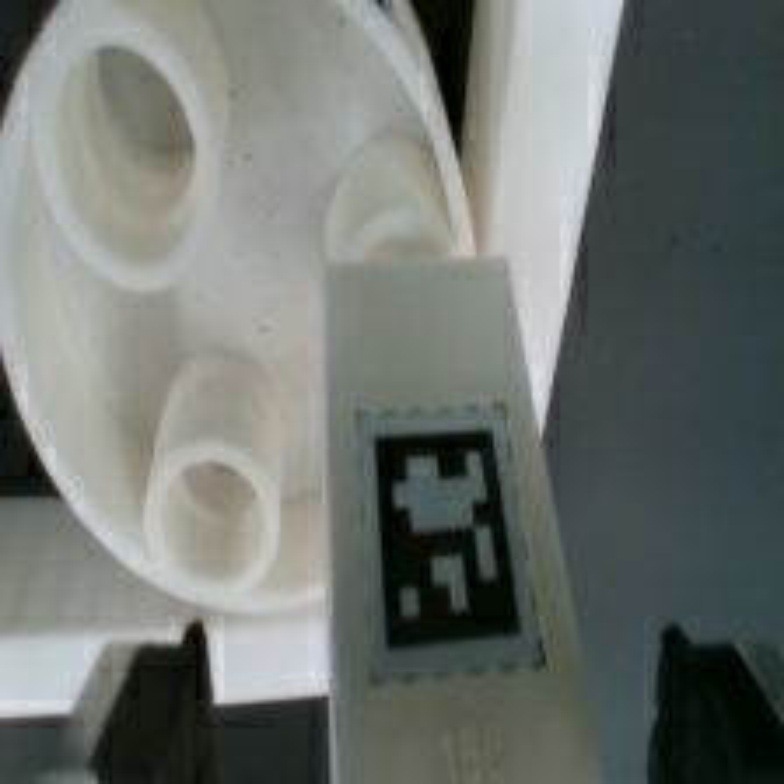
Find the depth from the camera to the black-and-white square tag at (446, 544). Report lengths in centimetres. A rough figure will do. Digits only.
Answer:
8
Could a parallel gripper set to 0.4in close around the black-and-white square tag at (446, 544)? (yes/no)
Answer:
no
